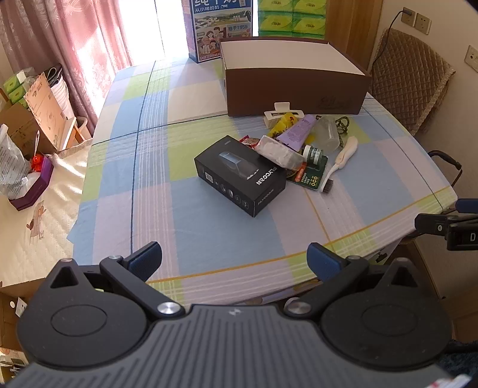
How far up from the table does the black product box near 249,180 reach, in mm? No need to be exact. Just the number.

45

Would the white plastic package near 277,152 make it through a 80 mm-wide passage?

Yes.

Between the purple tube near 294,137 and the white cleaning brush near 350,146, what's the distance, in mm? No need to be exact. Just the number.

129

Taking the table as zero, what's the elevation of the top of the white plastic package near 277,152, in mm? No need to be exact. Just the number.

76

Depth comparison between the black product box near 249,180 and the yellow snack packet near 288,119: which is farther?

yellow snack packet

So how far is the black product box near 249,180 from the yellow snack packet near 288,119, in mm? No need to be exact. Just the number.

198

